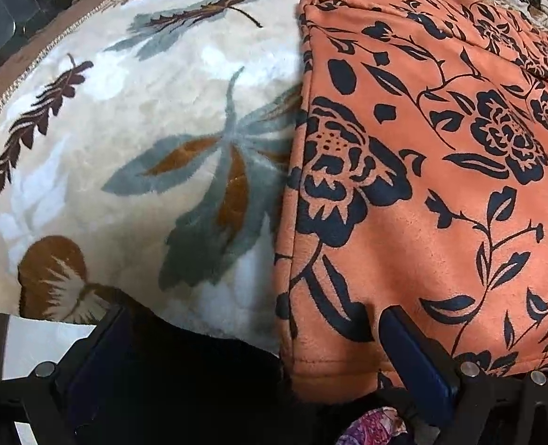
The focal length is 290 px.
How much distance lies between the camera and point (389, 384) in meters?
0.110

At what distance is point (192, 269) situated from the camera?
13.8 centimetres

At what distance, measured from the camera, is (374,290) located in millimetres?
118

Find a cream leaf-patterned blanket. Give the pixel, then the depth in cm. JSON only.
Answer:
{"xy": [143, 127], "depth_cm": 15.7}

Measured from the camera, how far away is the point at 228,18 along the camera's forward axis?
194mm

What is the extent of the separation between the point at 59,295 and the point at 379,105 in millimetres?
237

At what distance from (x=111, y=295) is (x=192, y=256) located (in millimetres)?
60

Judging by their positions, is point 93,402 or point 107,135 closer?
point 93,402

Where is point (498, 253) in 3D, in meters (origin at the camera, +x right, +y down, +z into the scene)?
(0.125, 0.016, 0.123)

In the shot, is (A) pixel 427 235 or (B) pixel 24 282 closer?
(A) pixel 427 235

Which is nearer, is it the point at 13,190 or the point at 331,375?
the point at 331,375

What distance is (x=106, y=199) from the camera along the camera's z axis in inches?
5.78

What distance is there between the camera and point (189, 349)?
14.3cm

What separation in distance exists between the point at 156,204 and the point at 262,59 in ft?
0.392

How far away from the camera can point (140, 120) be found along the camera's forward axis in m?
0.159

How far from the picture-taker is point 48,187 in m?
0.151

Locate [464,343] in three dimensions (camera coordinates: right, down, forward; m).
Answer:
(0.098, 0.061, 0.113)

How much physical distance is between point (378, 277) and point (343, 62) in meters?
0.122
